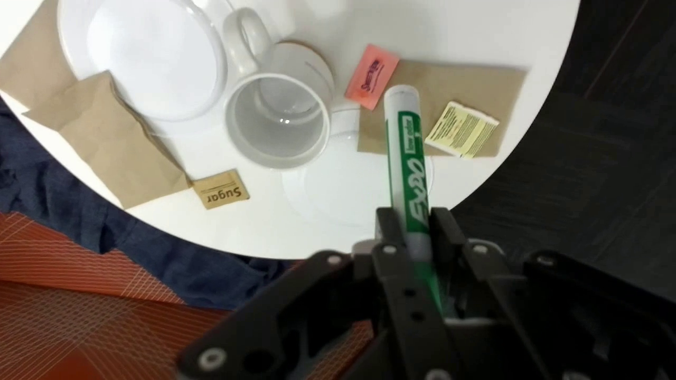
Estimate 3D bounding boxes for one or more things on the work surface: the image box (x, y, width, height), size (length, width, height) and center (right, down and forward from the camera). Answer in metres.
1. white mug: [223, 8, 111, 161], [0.117, 0.087, 0.110], [-0.048, -0.097, 0.354] m
2. brown paper napkin: [25, 72, 165, 136], [0.154, 0.099, 0.017], [-0.255, -0.049, 0.450] m

